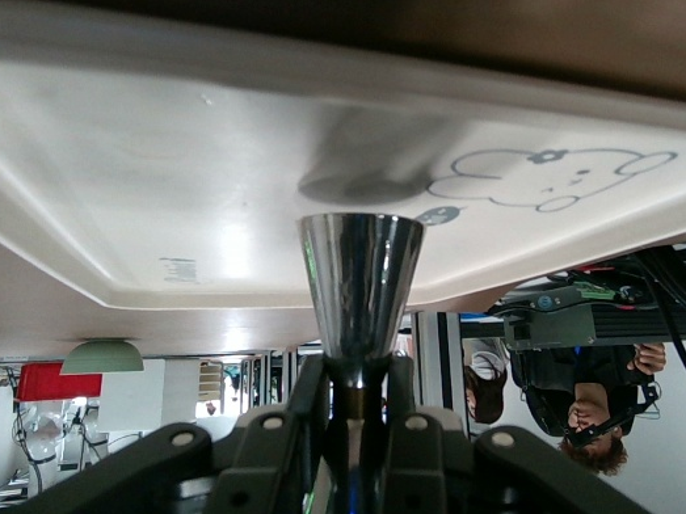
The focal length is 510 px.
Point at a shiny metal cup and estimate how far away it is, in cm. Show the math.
Pixel: (362, 256)
Endpoints: (362, 214), (362, 388)
Apparent size = 388 - 214 = 174 px
Actual size ≈ 4.9 cm
Distance from the camera = focal length · actual size / apparent size = 510 · 4.9 / 174 = 14.4 cm
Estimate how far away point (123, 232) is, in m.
0.197
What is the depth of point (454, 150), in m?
0.132
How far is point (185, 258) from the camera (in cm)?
24.4
